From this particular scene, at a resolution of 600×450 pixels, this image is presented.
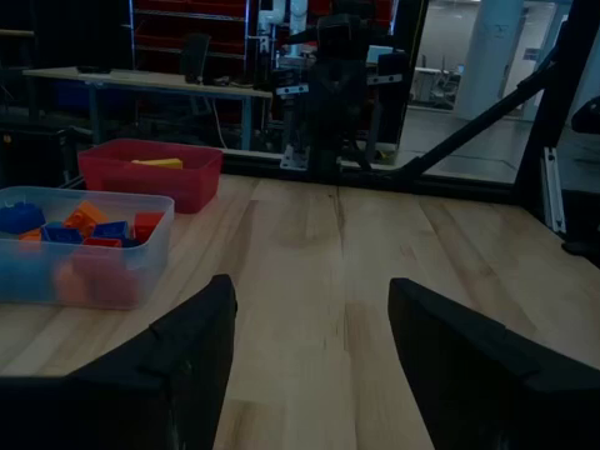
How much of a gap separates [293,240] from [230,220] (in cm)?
9.8

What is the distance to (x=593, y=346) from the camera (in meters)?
0.38

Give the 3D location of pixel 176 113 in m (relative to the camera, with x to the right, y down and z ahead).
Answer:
(-0.990, -0.898, 3.209)

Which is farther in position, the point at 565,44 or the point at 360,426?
the point at 565,44

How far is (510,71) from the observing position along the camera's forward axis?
407.9 centimetres

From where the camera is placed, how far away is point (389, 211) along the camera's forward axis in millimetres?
647

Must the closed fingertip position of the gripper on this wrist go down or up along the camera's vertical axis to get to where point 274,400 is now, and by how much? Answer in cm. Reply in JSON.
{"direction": "down", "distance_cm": 10.4}

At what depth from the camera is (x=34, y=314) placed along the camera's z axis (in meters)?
0.34

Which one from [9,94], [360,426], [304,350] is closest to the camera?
[360,426]

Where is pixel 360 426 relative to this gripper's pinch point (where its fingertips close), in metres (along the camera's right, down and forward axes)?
(0.035, 0.116, 0.162)

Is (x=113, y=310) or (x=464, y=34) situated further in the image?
(x=464, y=34)

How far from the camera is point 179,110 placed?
3.21 m

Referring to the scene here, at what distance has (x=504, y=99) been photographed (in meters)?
0.71

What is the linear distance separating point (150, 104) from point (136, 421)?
3471 mm

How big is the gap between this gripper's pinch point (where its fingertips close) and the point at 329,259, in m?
0.37

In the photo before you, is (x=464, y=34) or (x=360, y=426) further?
(x=464, y=34)

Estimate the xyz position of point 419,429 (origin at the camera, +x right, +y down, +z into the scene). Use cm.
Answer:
(8.1, 13.8, 27.5)

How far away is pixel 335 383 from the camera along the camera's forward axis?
305 mm

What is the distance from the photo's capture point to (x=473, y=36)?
12.774 ft

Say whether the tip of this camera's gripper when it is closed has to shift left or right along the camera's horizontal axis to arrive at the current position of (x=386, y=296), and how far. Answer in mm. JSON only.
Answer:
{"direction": "right", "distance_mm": 84}

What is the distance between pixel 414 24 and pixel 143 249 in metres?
3.78

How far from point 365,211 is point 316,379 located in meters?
0.37

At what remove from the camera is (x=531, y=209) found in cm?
73.3

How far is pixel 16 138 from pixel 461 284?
2474mm

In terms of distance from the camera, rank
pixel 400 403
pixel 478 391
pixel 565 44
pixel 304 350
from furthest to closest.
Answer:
pixel 565 44
pixel 304 350
pixel 400 403
pixel 478 391

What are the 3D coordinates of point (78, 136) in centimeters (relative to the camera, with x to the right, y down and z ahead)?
(-133.0, -52.9, 235.8)

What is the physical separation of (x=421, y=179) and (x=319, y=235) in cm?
32.0
